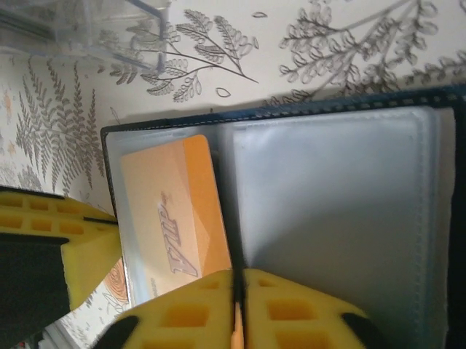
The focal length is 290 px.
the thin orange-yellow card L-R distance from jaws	left 2.5 cm
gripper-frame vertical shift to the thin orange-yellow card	up 2.3 cm
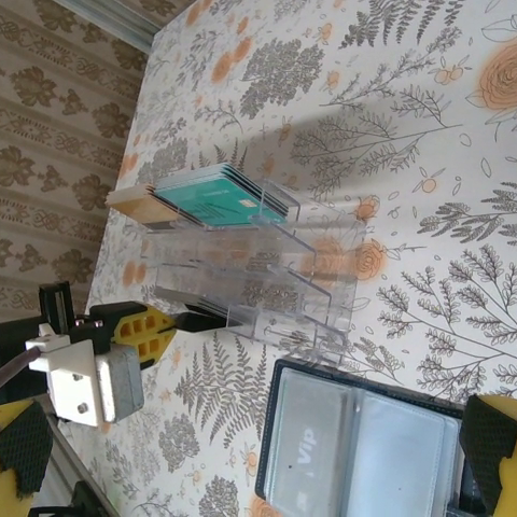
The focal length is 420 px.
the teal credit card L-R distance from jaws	left 2.2 cm
